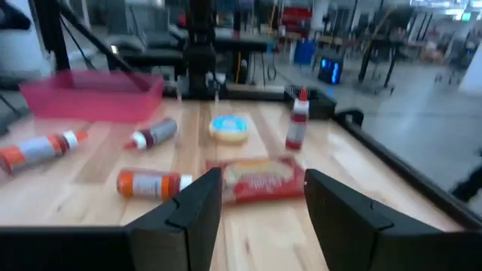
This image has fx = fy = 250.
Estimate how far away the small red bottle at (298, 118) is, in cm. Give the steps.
Real size ~ 11.9 cm
Edges: (292, 149), (305, 89)
Apparent size = sqrt((305 - 292)**2 + (149 - 89)**2) = 61 px
Depth = focal length * real size / apparent size = 250 * 11.9 / 61 = 48.8 cm
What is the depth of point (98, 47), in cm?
63.0
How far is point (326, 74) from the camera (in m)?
5.156
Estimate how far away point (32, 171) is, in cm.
35.7
